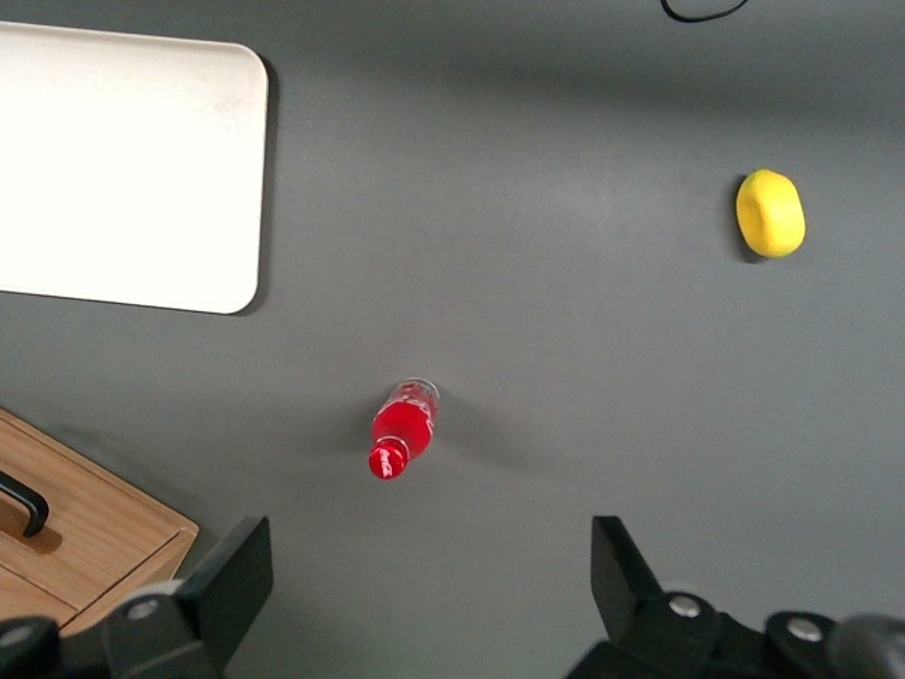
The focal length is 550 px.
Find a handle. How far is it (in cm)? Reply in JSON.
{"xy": [36, 505], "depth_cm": 47.4}
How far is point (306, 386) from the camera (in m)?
0.59
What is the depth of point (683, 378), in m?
0.58
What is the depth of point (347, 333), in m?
0.58
